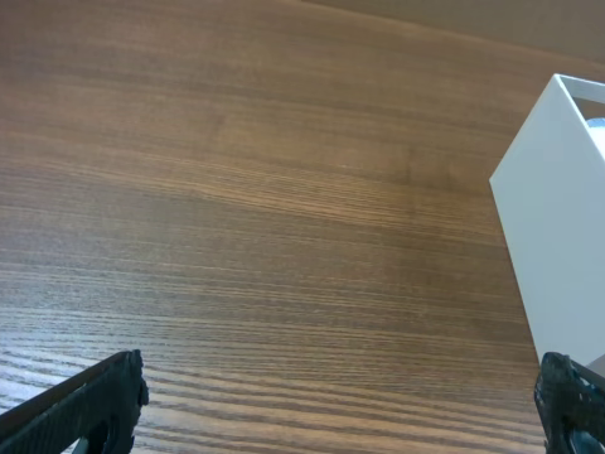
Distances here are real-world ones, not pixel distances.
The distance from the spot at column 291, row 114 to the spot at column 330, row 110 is 39 millimeters.
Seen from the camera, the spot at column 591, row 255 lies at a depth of 202 millimeters.
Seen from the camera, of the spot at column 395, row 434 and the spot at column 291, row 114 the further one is the spot at column 291, row 114.
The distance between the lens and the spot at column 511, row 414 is 216 millimeters.
